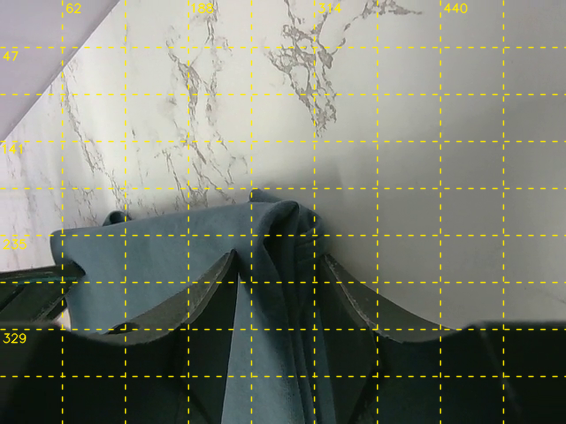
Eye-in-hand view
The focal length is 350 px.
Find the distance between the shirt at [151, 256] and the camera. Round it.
20 cm

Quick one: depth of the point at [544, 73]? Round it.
10 cm

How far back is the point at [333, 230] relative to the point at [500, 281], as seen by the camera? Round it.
4 cm

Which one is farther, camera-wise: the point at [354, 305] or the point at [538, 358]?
the point at [354, 305]

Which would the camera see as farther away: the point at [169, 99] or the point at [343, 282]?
the point at [169, 99]

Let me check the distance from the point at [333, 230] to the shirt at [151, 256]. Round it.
11 cm

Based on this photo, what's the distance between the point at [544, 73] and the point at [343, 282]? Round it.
9 cm

